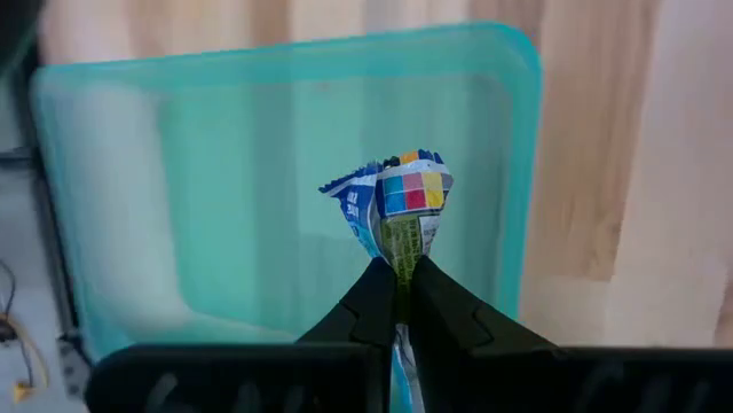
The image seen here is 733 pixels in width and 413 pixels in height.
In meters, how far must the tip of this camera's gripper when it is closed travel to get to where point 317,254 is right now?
0.143

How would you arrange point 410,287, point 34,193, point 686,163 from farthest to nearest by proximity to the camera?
point 34,193 → point 686,163 → point 410,287

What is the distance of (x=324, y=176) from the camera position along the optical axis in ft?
0.759

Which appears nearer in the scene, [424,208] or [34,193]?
[424,208]

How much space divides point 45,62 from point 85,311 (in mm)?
213

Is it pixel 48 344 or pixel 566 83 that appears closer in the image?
pixel 566 83

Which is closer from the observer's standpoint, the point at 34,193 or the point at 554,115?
the point at 554,115

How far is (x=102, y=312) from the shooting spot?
1.087 feet

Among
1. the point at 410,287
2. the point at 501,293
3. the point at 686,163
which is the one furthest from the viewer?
the point at 501,293

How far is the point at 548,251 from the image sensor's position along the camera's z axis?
19.5 centimetres

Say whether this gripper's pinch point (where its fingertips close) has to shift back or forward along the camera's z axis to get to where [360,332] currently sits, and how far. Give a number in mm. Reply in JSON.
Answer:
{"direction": "back", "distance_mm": 46}

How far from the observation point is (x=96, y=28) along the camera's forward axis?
0.272m

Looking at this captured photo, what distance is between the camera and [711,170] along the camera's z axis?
163mm

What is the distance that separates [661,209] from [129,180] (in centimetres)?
35.3

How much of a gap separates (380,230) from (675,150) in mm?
156

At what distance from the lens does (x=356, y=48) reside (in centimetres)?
20.8

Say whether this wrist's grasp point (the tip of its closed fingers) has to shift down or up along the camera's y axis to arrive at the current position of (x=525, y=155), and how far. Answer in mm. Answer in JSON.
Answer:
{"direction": "up", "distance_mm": 47}

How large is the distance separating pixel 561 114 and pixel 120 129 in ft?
1.009

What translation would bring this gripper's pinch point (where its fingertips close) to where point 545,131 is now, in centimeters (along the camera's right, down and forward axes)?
(7.8, -5.8, 7.4)

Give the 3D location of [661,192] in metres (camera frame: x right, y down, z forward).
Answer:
(0.137, -0.008, 0.171)

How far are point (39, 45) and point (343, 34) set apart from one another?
0.857 ft

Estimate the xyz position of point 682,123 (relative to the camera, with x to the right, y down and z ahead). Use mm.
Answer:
(140, -38, 163)

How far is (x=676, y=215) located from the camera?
0.562 ft

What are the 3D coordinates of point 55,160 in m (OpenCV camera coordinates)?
(-0.255, -0.040, 0.299)

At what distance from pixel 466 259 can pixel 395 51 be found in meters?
0.122

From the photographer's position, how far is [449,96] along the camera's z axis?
0.642ft

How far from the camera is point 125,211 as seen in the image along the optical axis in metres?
0.305
